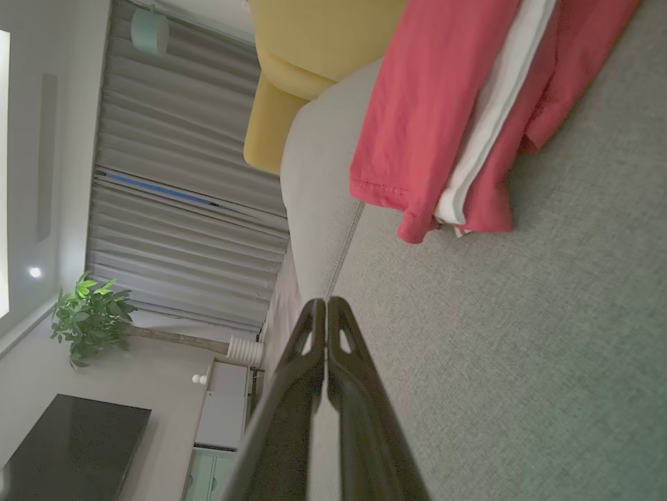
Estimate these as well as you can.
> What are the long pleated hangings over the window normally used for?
They are curtains, which are normally used to block light and provide privacy.
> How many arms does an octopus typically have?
An octopus typically has eight arms.
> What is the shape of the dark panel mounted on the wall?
The dark panel is rectangular.
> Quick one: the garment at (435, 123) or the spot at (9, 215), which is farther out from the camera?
spot at (9, 215)
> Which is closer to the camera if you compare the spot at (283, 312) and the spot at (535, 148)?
spot at (535, 148)
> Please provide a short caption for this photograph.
Gripper near folded red clothing on grey upholstery
